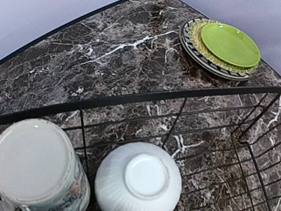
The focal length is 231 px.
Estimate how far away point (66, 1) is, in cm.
46.8
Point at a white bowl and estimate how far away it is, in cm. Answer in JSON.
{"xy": [139, 184], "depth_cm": 25.3}
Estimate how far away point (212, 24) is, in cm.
47.2
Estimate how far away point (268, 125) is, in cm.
41.4
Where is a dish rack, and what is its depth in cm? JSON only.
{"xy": [123, 101], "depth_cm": 22.8}
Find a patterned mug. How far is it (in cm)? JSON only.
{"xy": [35, 172], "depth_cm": 17.5}
